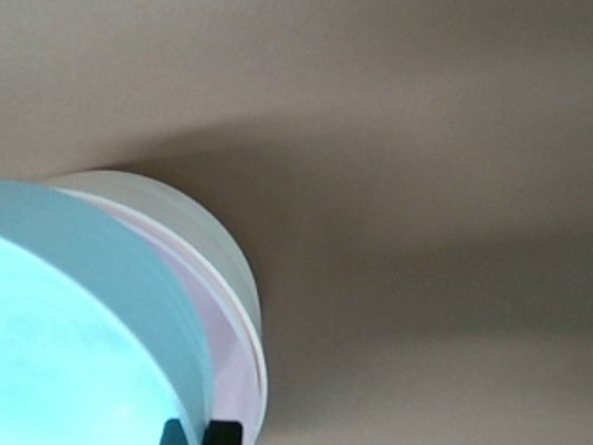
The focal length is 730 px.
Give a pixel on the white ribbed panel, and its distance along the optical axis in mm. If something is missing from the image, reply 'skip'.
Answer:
skip
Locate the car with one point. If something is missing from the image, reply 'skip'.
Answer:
skip
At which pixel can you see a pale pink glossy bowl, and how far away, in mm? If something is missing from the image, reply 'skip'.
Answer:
<235, 310>, 221 millimeters
